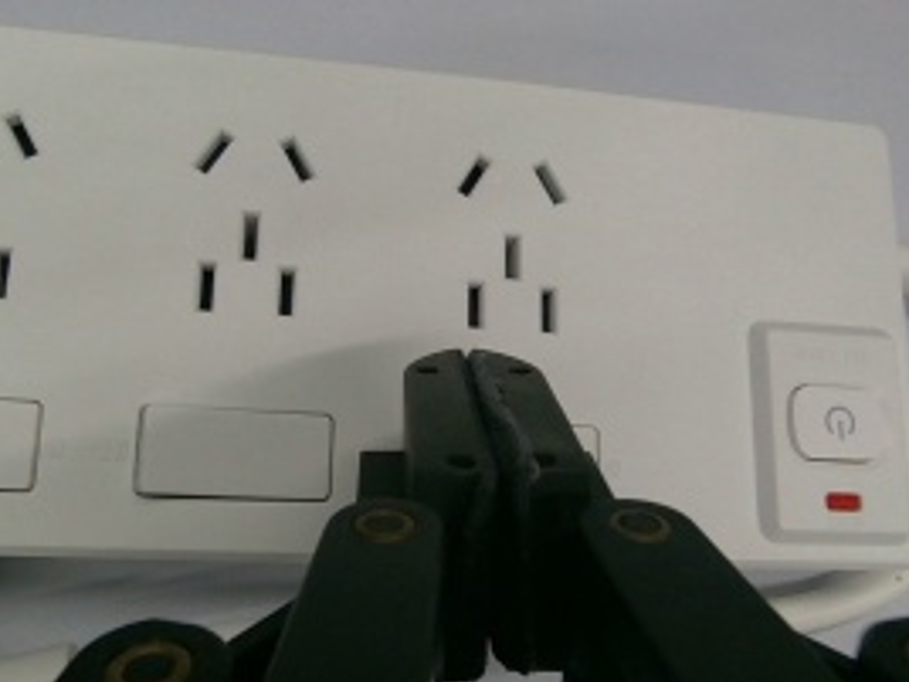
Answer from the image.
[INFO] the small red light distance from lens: 13 centimetres.
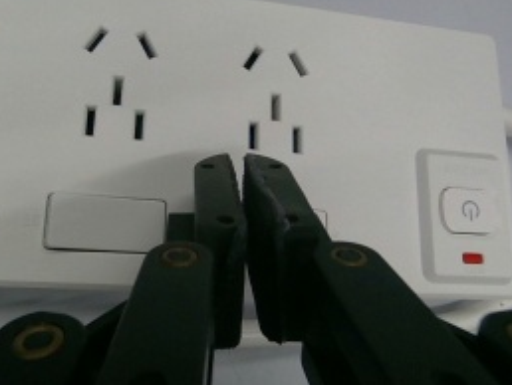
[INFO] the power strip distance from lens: 11 centimetres.
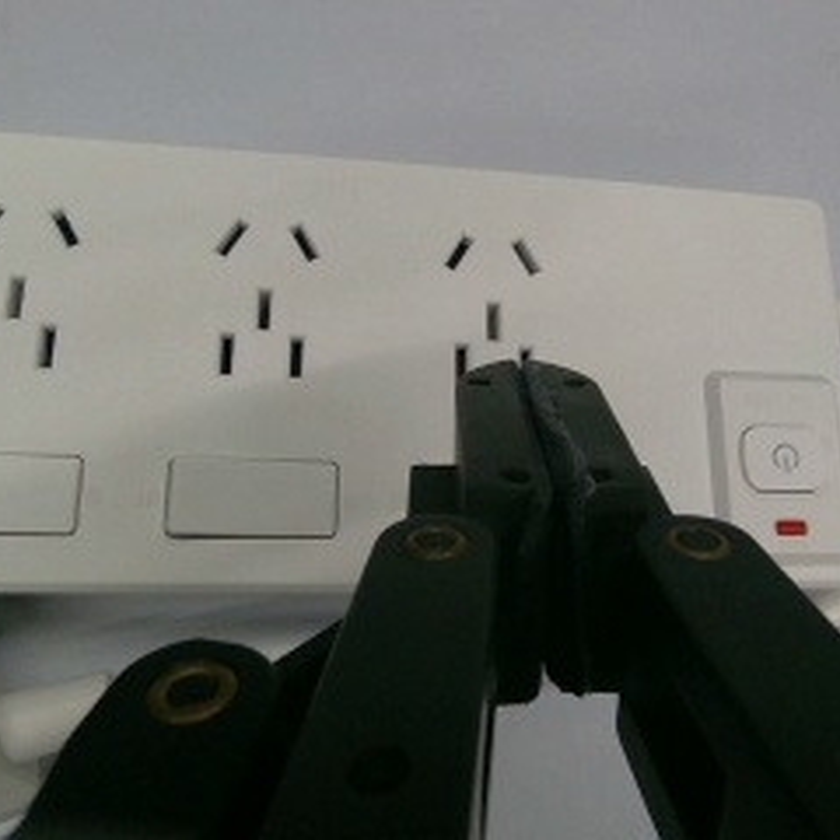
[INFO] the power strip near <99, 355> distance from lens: 14 centimetres.
